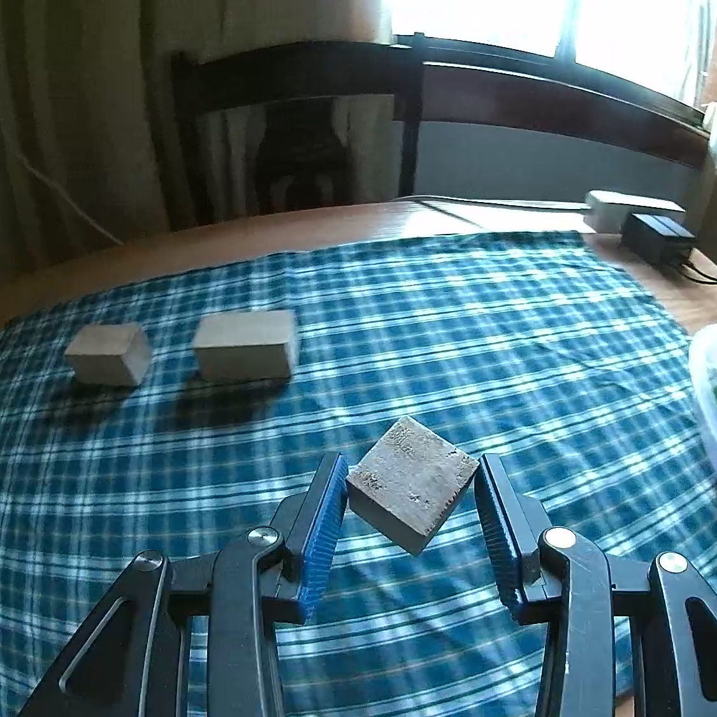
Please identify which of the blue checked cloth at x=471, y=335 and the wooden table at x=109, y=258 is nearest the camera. blue checked cloth
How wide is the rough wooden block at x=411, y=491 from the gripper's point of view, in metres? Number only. 0.030
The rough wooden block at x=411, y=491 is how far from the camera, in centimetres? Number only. 10.8
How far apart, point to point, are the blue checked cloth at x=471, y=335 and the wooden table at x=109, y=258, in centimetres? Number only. 39.3
